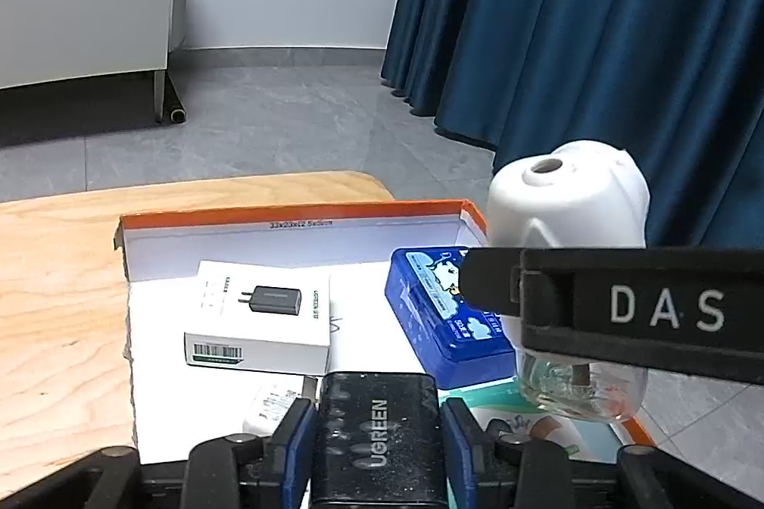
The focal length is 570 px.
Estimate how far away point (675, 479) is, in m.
0.086
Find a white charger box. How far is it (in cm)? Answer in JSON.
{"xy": [257, 318], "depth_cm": 28.3}
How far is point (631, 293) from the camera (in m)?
0.080
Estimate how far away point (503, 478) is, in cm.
10.3
